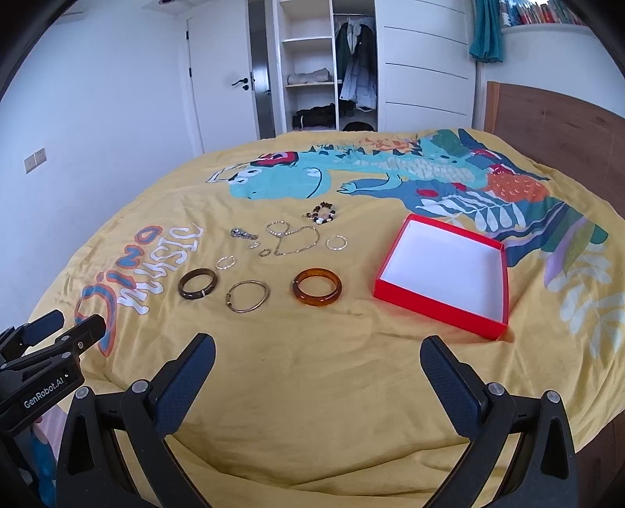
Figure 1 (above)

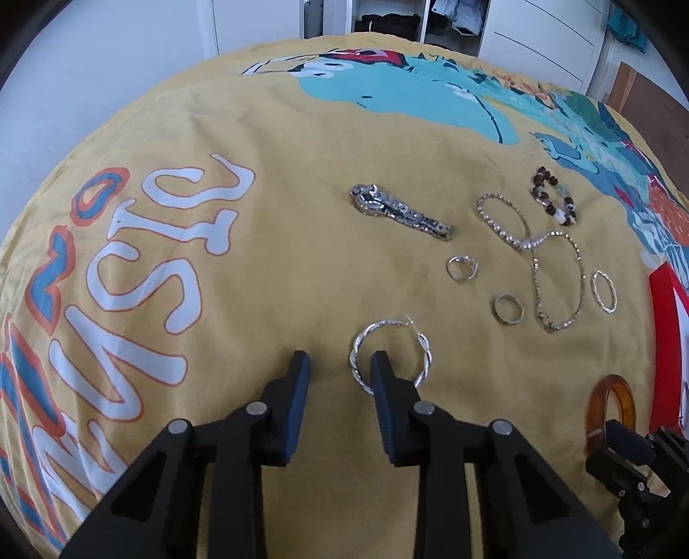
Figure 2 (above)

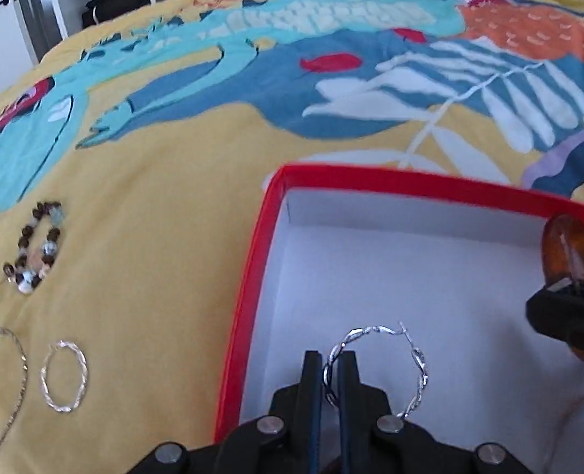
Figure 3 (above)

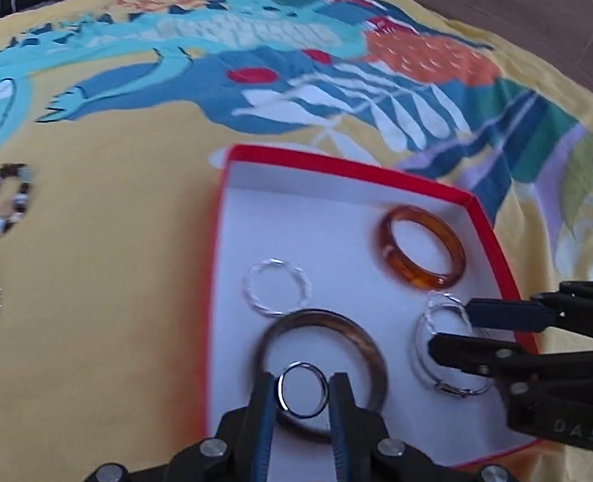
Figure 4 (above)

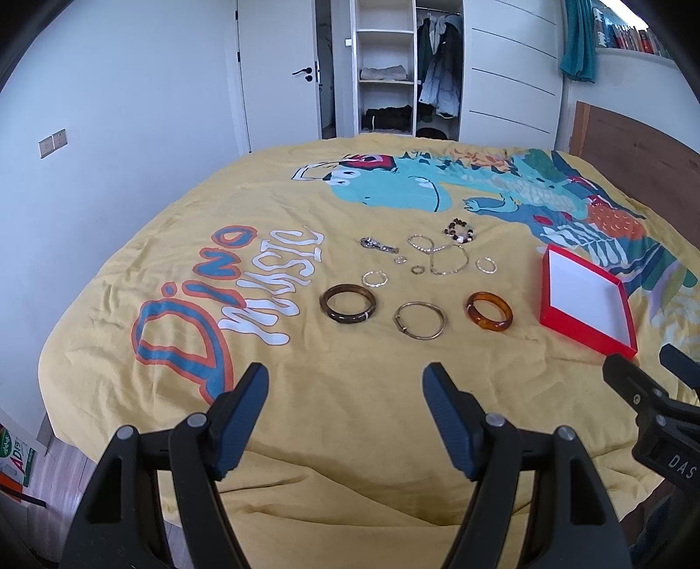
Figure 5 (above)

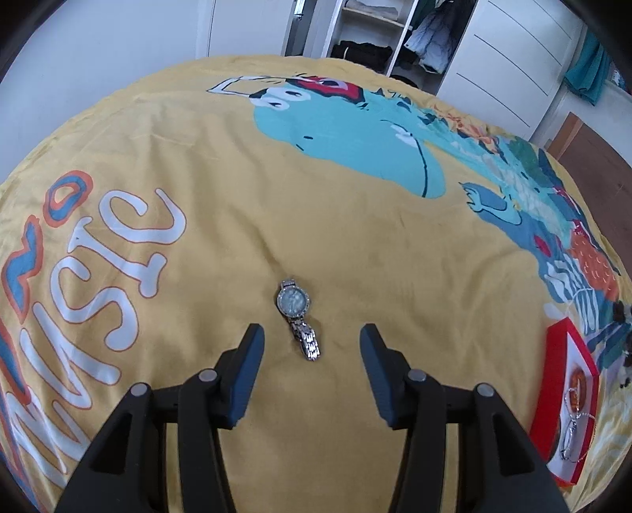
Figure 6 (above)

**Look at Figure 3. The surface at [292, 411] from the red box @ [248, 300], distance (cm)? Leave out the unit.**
4.3

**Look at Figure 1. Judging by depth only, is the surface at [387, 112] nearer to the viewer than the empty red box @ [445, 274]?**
no

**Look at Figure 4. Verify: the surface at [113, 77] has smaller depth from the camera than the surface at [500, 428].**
no

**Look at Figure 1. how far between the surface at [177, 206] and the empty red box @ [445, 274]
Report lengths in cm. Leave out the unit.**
72.5

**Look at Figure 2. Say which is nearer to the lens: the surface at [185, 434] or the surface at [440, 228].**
surface at [185, 434]

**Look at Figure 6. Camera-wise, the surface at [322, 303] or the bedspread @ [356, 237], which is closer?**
surface at [322, 303]

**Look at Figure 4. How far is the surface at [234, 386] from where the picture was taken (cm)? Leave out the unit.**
16.2

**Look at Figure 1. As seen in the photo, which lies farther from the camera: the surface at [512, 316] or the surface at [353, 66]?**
surface at [353, 66]

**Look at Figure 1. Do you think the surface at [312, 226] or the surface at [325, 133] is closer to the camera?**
surface at [312, 226]

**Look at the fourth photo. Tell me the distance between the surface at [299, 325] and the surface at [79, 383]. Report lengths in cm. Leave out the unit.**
12.9

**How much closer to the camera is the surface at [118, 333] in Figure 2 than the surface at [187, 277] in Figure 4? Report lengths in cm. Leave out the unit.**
8.9

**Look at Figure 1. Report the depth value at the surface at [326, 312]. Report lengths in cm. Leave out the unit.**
33.2

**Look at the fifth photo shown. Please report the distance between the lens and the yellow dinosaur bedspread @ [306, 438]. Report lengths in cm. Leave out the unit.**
23.4

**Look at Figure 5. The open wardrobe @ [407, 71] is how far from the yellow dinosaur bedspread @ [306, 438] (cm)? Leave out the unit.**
200.0

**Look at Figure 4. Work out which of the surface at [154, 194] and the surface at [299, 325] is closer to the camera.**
surface at [299, 325]

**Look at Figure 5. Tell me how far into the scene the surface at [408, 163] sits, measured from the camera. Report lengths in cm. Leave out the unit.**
85.4

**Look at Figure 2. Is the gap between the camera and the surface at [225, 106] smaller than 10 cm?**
no

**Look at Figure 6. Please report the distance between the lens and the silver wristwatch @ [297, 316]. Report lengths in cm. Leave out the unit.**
16.3

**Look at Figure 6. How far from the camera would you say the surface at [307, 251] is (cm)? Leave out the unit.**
19.5

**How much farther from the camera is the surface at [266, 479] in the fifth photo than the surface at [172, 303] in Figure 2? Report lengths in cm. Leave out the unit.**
7.1

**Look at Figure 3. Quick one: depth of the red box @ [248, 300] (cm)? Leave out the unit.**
11.4

